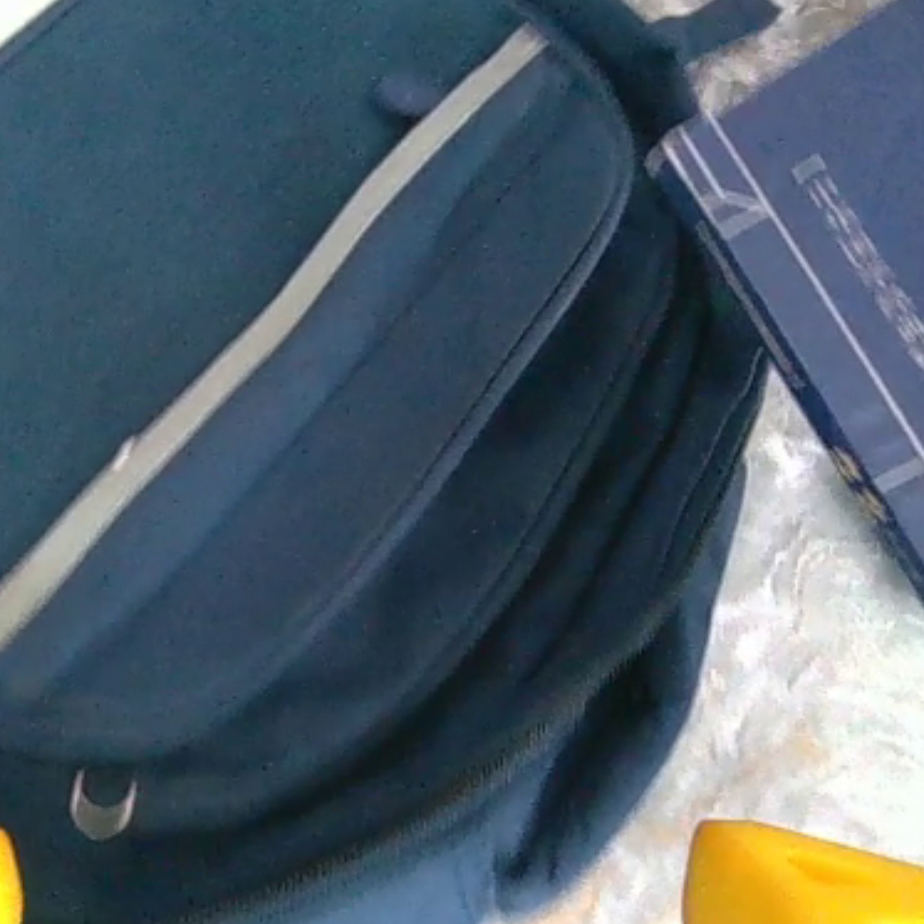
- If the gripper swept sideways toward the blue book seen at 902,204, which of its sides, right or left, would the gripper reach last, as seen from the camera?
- right
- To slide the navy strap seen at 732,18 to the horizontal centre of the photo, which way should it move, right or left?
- left
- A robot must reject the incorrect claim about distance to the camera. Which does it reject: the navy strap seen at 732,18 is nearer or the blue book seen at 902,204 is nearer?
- the navy strap is nearer
